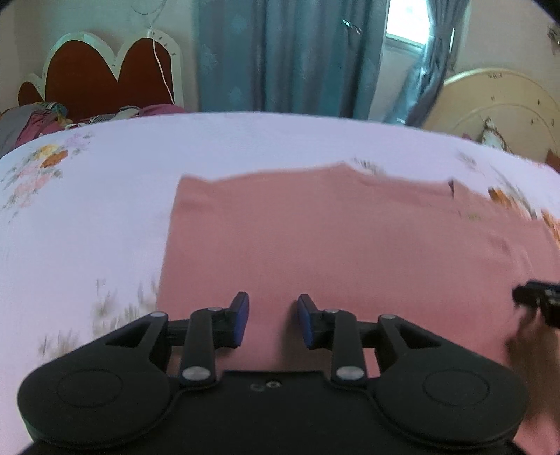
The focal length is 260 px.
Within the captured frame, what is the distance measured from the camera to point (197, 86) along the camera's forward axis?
112.5 cm

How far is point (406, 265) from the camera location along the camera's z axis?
0.197 meters

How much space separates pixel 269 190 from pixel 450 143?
412mm

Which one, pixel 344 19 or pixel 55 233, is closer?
pixel 55 233

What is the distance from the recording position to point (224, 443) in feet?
0.126

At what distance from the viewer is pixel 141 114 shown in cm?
109.6

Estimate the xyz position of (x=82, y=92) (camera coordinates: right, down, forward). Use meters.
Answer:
(-1.129, -0.841, 1.031)

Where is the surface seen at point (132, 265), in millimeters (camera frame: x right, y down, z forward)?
(-115, 24, 188)

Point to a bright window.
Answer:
[405,28]

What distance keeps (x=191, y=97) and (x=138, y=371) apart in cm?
140.1

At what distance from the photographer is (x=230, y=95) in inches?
43.62

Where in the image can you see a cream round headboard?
[497,105]

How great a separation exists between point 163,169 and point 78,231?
0.128 meters

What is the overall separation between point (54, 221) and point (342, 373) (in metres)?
0.318

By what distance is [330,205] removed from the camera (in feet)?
0.813

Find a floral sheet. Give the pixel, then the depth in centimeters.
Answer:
(105, 210), 23.4 centimeters

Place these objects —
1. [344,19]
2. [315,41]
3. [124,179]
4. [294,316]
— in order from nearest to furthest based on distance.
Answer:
[294,316], [124,179], [344,19], [315,41]

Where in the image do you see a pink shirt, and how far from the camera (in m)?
(333,237), 0.216 m

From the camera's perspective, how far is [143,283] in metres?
0.177

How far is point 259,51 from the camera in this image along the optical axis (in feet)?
3.179

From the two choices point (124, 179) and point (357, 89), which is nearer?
point (124, 179)
